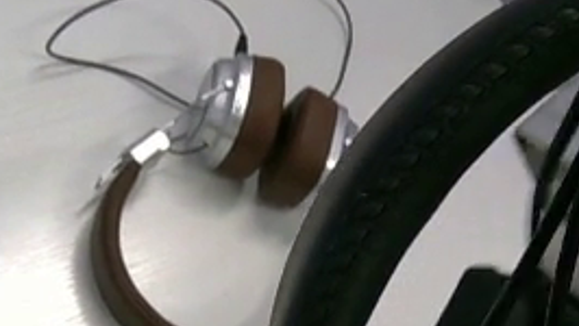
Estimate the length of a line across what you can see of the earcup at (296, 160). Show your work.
Real size ≈ 7.7 cm
Endpoints: (278, 206), (323, 95)
Size in pixels = √((323 - 278)² + (206 - 95)²) = 120 px
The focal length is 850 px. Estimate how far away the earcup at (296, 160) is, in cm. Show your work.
Depth = focal length × real size / size in pixels = 850 × 7.7 / 120 = 54.5 cm
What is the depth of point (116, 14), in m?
0.59
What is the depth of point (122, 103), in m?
0.56
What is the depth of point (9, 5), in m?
0.55
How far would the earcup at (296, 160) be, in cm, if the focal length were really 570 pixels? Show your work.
Depth = focal length × real size / size in pixels = 570 × 7.7 / 120 = 36.6 cm
